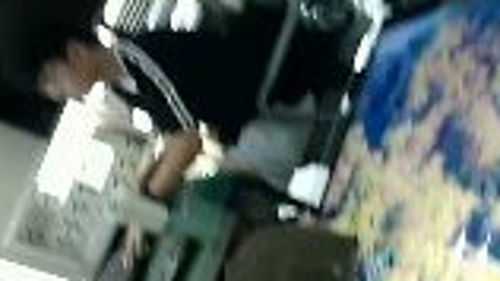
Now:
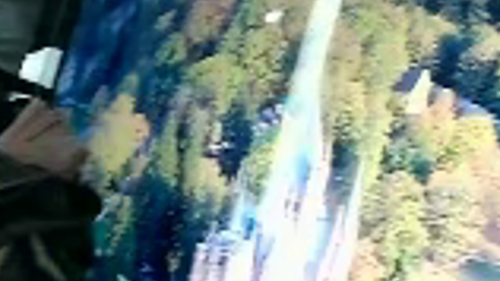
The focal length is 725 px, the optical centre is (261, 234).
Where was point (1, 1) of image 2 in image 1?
[280, 125]
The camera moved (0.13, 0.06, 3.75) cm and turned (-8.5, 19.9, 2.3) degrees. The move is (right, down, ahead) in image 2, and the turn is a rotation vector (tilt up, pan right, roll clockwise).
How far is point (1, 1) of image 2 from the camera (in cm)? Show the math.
Match in image 1: (280, 125)
Lens distortion: small
Without the rotation = (280, 125) rotated by (8.5, -19.9, -2.3) degrees = (8, 6)
Shift in x = 8 - 1 = 7 px, too small to triangulate
Depth by eye ≈ 202.0 cm
